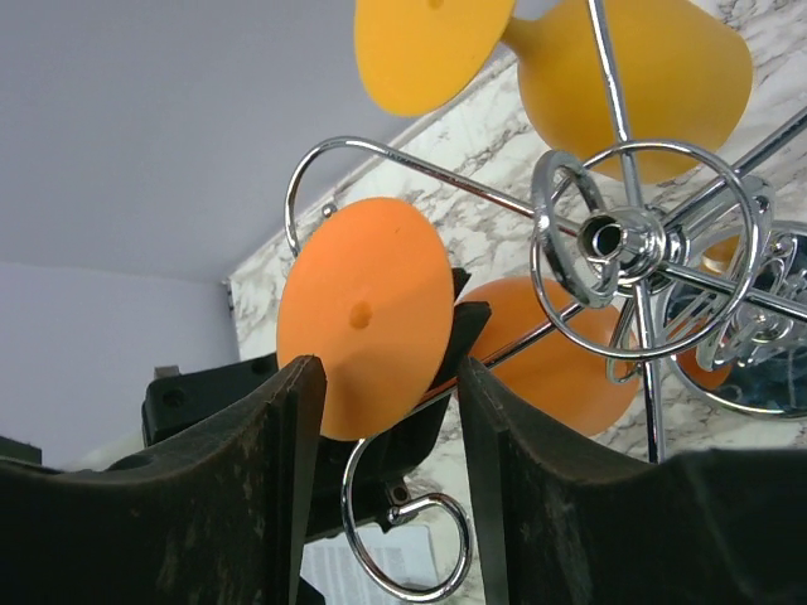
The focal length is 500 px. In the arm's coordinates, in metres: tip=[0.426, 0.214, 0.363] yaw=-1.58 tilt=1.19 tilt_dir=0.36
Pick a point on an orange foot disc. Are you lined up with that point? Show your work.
Orange foot disc: at (368, 295)
Spot straight below the gripper: (387, 370)
Offset right in the picture ≈ -0.002 m
Offset up in the picture ≈ 0.022 m
Picture right, in the arm's axes = (cos(yaw), sin(yaw)) = (cos(-1.58), sin(-1.58)) = (-0.009, -1.000)
Picture up, in the arm's axes = (-sin(yaw), cos(yaw)) = (1.000, -0.009)
Move = offset right × picture right + offset up × picture up = -0.002 × (-0.009, -1.000) + 0.022 × (1.000, -0.009) = (0.022, 0.002) m
Goal = tip + move = (0.426, 0.214) + (0.022, 0.002) = (0.448, 0.216) m
Distance to move = √(0.022² + 0.002²) = 0.022 m
Lined up (within 0.02 m)? 0.022 ≥ 0.02, so no
